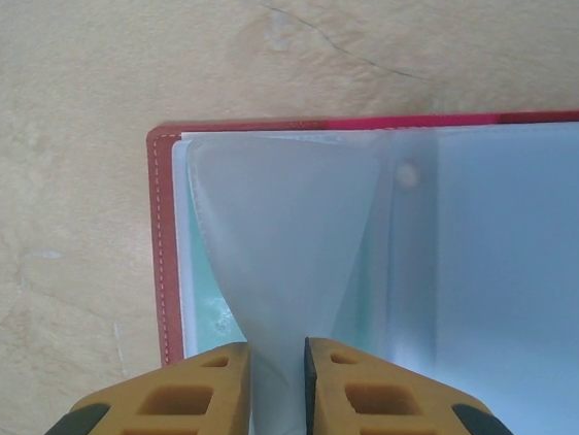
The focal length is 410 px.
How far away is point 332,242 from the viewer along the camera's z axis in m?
0.113

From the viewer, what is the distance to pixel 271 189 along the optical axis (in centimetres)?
11.2

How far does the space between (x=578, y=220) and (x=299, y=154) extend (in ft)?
0.230

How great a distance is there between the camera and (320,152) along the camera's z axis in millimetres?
110

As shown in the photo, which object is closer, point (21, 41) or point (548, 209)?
point (548, 209)

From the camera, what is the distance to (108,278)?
14.8 centimetres

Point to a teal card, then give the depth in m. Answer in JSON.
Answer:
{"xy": [208, 313], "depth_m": 0.131}

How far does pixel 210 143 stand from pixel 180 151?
1.6cm

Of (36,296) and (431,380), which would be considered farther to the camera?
(36,296)

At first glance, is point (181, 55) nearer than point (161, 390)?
No

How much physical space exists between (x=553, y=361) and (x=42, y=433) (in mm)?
198

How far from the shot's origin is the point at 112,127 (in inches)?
5.31

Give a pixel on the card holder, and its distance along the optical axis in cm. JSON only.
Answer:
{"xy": [163, 245], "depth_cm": 13.8}

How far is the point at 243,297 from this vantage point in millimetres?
113

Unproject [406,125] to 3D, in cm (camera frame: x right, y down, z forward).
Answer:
(3.2, -2.5, 11.1)

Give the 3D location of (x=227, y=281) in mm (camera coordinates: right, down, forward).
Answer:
(-17, 18, 112)

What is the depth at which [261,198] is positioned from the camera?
11.2cm

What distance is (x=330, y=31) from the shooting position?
0.111m
